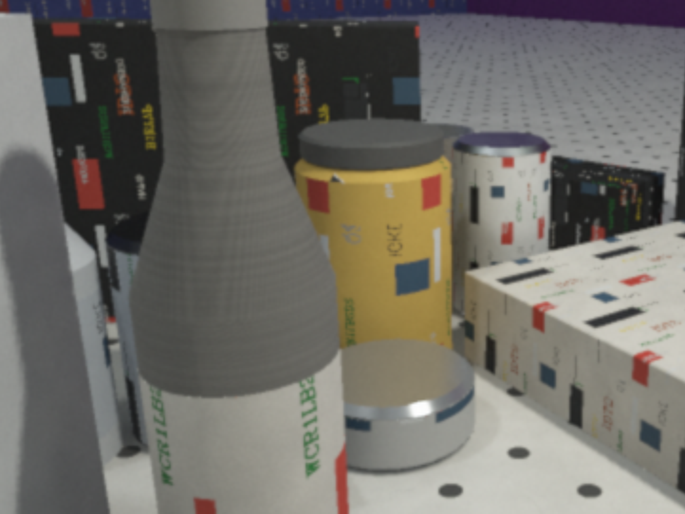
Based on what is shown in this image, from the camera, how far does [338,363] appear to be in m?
0.273

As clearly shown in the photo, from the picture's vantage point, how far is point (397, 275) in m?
0.469

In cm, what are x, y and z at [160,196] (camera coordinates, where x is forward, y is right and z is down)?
(25.2, -4.9, -1.7)

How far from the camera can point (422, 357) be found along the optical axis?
448 mm

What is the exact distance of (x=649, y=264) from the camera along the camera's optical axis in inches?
19.63

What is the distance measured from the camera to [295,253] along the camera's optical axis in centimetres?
25.0

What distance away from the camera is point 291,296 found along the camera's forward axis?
247mm

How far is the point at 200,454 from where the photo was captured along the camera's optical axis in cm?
25.7

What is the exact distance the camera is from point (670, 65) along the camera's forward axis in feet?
6.714

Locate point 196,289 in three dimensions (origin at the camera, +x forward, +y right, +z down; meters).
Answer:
(0.243, -0.038, 0.009)

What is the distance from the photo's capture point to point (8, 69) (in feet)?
0.909
